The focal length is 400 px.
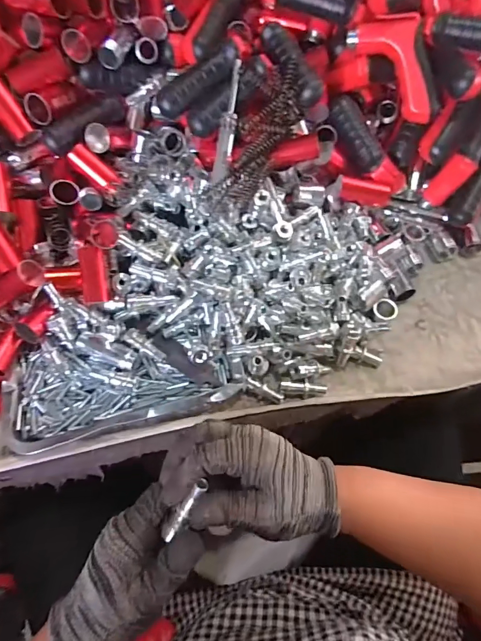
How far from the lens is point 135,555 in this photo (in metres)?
0.289

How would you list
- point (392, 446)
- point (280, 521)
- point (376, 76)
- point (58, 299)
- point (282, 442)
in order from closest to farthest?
point (280, 521)
point (282, 442)
point (58, 299)
point (376, 76)
point (392, 446)

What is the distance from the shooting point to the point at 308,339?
17.36 inches

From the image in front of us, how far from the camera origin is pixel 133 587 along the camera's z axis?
27.7 cm

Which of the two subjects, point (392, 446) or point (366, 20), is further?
point (392, 446)

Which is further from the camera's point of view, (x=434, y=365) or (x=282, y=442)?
(x=434, y=365)

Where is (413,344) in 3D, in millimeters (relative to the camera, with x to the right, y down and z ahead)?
(212, 29, 485)

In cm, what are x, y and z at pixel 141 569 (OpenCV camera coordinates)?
(-7.0, 17.6, 28.7)

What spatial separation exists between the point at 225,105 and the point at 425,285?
13.19 inches

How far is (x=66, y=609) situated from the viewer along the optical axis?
0.939 feet

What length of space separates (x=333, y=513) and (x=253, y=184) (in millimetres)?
338

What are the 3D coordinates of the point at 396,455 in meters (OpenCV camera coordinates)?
(0.322, 0.277, 0.818)

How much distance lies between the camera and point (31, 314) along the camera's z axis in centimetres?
45.2

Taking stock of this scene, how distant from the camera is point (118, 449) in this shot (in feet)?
1.467

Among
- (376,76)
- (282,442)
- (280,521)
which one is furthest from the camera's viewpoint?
(376,76)

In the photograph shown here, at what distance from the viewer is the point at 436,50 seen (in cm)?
47.0

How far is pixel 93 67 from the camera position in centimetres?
45.0

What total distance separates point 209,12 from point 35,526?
0.716m

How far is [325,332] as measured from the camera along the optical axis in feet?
1.465

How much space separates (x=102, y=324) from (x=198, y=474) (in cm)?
24.2

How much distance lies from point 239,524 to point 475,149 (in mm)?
510

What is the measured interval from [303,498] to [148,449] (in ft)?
0.726

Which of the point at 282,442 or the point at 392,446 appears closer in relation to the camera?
the point at 282,442
